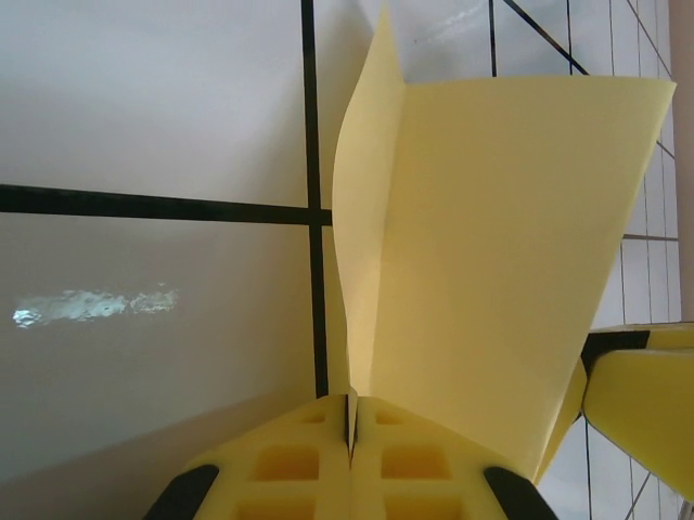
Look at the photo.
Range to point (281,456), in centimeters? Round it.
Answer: 7 cm
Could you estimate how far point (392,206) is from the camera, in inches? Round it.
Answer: 5 in
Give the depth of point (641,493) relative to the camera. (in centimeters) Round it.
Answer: 33 cm
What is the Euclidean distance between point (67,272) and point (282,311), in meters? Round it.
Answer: 0.04 m
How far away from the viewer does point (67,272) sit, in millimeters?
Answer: 66 mm
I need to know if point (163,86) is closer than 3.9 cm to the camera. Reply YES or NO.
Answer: NO
